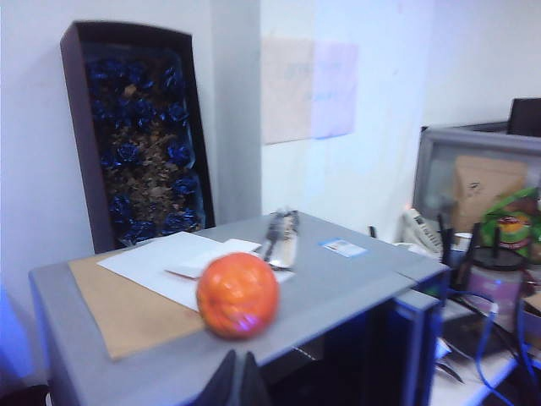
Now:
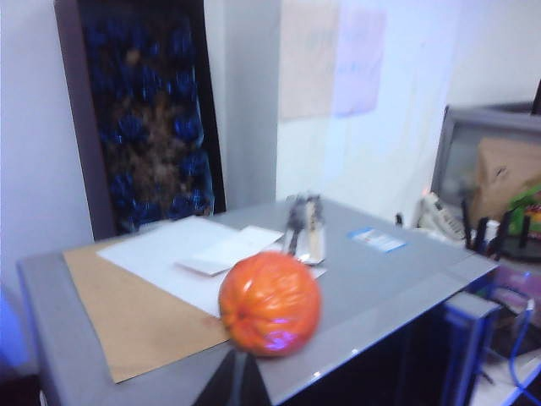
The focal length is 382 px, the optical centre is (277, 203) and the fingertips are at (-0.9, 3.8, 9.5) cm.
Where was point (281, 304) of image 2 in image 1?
[244, 293]
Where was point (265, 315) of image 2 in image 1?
[231, 302]
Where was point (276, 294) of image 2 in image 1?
[239, 284]
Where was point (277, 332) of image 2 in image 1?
[242, 316]
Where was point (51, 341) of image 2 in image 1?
[61, 331]
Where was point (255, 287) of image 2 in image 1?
[222, 279]
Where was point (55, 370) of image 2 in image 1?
[64, 352]
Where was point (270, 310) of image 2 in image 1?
[235, 298]
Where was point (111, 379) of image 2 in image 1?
[109, 357]
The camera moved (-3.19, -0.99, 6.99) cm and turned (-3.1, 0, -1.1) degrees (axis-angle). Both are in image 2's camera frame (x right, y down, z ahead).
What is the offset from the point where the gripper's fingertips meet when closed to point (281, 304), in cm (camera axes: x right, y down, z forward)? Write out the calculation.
Same point in image 1: (244, 293)
Lens distortion: small
Corrected for the turn = (244, 293) rotated by (3.1, 0, 1.1) degrees = (243, 271)
Shift in x = 243 - 281 = -38 px
Pixels from centre = 243 - 277 = -34 px
Depth = (focal length × move right - pixels from centre × move ahead) / shift = (382 × (-3.19) - (-34) × 6.99) / (-38) = (-1218.58 - (-237.66)) / (-38) = -980.92 / (-38) = 25.8 cm
Right of the camera = (x - centre x) × depth / focal length = (281 - 277) × 25.8 / 382 = 0.3 cm
Down from the camera = (y - centre y) × depth / focal length = (304 - 203) × 25.8 / 382 = 6.8 cm
From the fingertips = (right, down, depth) - fingertips = (0.3, 6.8, 25.8) - (-0.9, 3.8, 9.5) = (1.2, 3.0, 16.3) cm
If I closed now, would that point be between the fingertips? no
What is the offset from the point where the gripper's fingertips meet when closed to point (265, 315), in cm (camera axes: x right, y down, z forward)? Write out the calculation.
Same point in image 1: (231, 302)
Lens distortion: small
Corrected for the turn = (231, 302) rotated by (3.1, 0, 1.1) degrees = (230, 279)
Shift in y = 279 - 315 = -36 px
Pixels from centre = 279 - 203 = 76 px
Depth = (focal length × move down - pixels from centre × move ahead) / shift = (382 × (-0.99) - 76 × 6.99) / (-36) = (-378.18 - 531.24) / (-36) = -909.42 / (-36) = 25.3 cm
Right of the camera = (x - centre x) × depth / focal length = (265 - 277) × 25.3 / 382 = -0.8 cm
Down from the camera = (y - centre y) × depth / focal length = (315 - 203) × 25.3 / 382 = 7.4 cm
From the fingertips = (right, down, depth) - fingertips = (-0.8, 7.4, 25.3) - (-0.9, 3.8, 9.5) = (0.1, 3.6, 15.8) cm
If I closed now, would that point be between the fingertips? no
